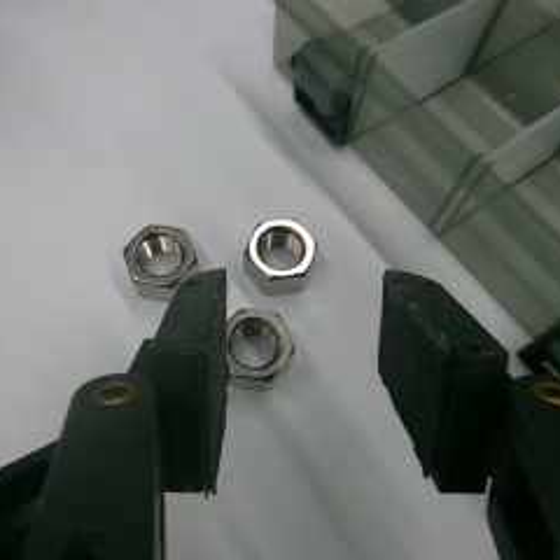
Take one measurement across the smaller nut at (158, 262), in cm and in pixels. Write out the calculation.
Physical size ≈ 2.1 cm
Edges: (129, 273), (195, 250)
Apparent size = √((195 − 129)² + (273 − 250)²) = 70 px
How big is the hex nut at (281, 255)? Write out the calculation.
Physical size ≈ 2.3 cm
Edges: (281, 220), (281, 292)
Apparent size = 292 − 220 = 72 px
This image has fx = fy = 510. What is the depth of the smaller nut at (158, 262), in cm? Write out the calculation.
Distance from the camera = focal length × physical size / apparent size = 510 × 2.1 / 70 = 15.3 cm
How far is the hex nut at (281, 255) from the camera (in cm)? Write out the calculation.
Distance from the camera = focal length × physical size / apparent size = 510 × 2.3 / 72 = 16.3 cm
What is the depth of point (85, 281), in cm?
16.4
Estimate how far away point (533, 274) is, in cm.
14.3
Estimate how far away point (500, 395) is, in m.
0.073
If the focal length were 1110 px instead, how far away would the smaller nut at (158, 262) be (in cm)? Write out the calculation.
Distance from the camera = focal length × physical size / apparent size = 1110 × 2.1 / 70 = 33.3 cm
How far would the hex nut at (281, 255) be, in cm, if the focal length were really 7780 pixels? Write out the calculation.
Distance from the camera = focal length × physical size / apparent size = 7780 × 2.3 / 72 = 248.5 cm
